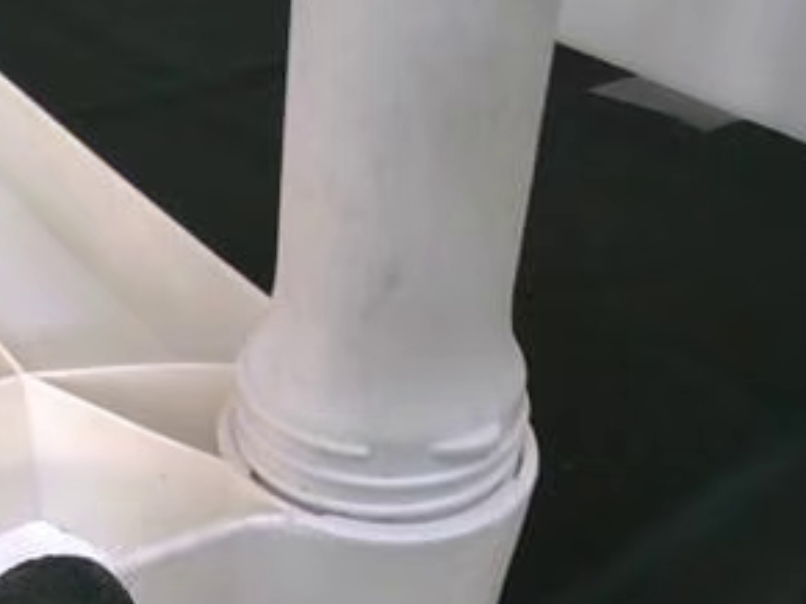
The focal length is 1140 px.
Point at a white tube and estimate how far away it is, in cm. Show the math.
Pixel: (380, 414)
Opposite edges: (287, 137), (532, 162)
Size in the image = √((532 − 287)² + (162 − 137)²) = 246 px
Real size ≈ 3.7 cm
Distance = focal length × real size ÷ size in the image = 1140 × 3.7 ÷ 246 = 17.1 cm
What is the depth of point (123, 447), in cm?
19.5
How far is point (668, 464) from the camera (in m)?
0.276
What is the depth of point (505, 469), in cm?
20.3
